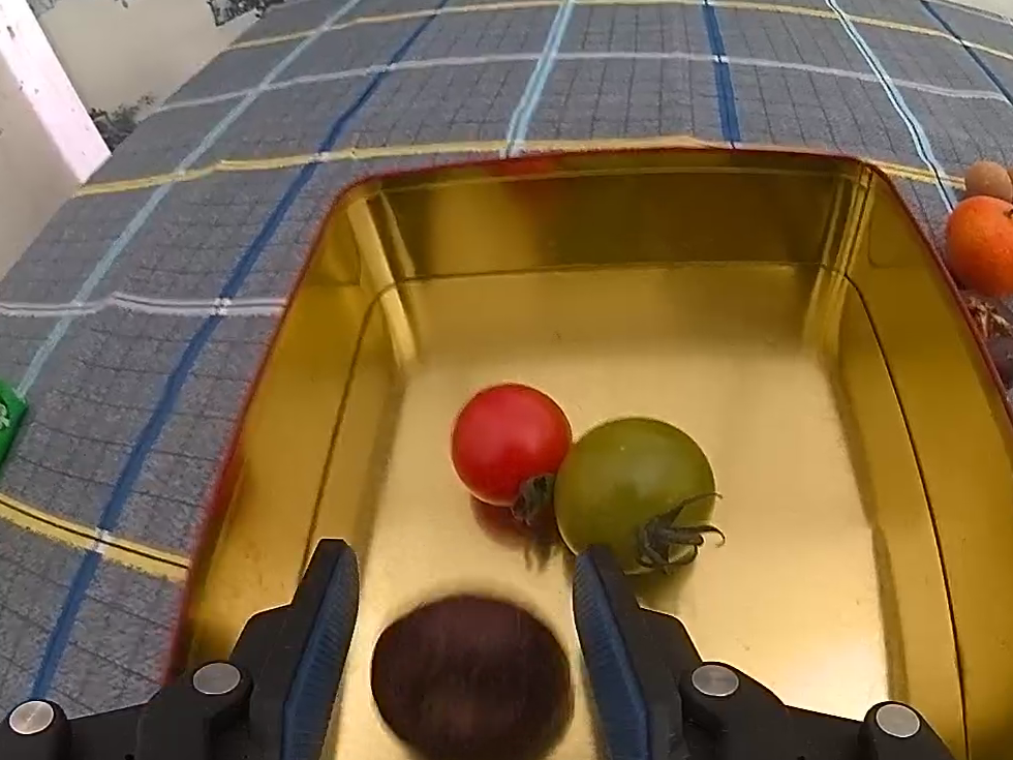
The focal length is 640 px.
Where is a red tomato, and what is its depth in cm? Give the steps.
Position in the image: (513, 435)
Edge pixels: (457, 474), (557, 405)
Size in the image = √((557 - 457)² + (474 - 405)²) = 121 px
Physical size ≈ 3.0 cm
Distance = focal length × physical size / size in the image = 640 × 3.0 / 121 = 15.9 cm
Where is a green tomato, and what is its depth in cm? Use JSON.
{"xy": [634, 487], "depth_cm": 13.1}
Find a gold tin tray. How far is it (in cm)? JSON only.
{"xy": [766, 301], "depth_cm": 19.5}
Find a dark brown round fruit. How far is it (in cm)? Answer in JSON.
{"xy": [472, 721], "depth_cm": 11.5}
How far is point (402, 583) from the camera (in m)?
0.164
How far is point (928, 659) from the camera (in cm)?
11.8
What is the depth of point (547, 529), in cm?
16.5
